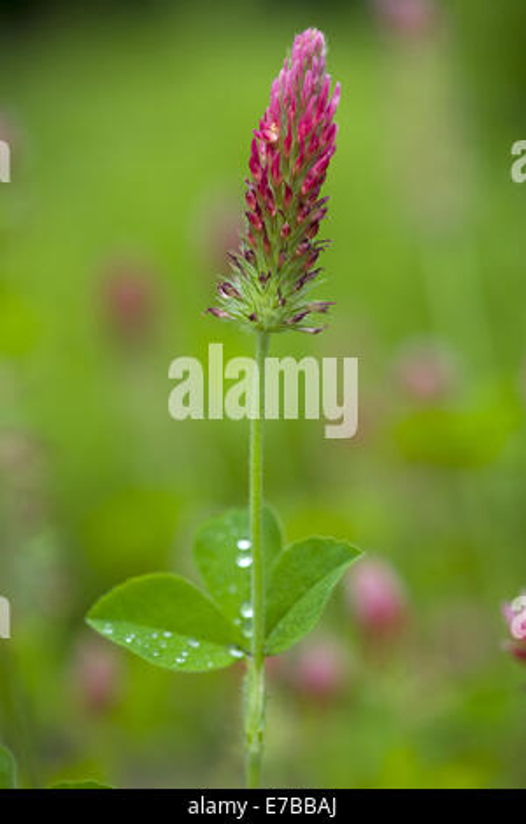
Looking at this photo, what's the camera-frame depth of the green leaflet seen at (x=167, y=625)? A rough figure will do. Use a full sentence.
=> By my estimate, the green leaflet seen at (x=167, y=625) is 25 cm from the camera.
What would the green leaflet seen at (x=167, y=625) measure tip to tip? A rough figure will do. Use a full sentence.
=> The longest measurement of the green leaflet seen at (x=167, y=625) is around 2 cm.
